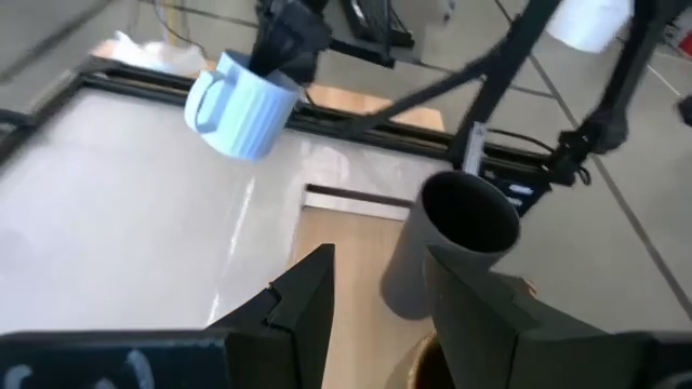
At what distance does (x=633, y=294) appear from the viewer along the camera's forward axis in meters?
1.71

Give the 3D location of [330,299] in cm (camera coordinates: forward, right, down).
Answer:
(9.4, -0.5, 2.7)

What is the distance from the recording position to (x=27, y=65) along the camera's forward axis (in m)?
1.98

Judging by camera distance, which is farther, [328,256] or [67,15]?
[67,15]

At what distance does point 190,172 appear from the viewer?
2.097 feet

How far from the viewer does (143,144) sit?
2.158 ft

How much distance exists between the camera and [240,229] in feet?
1.90

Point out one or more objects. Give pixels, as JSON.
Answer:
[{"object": "mug", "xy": [242, 105]}, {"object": "black cup", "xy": [452, 243]}]

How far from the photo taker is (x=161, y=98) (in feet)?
2.31

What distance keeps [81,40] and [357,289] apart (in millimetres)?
2835

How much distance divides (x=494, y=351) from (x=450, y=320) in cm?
2.1

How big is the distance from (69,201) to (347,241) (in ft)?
1.46

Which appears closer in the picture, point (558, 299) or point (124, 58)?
point (124, 58)

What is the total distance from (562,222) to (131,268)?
2.12 metres

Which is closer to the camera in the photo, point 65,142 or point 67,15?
point 65,142

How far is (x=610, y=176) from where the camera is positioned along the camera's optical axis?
2437 millimetres

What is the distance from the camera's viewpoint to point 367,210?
428mm

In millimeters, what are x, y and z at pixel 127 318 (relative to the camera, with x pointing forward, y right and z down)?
(441, -282, 153)
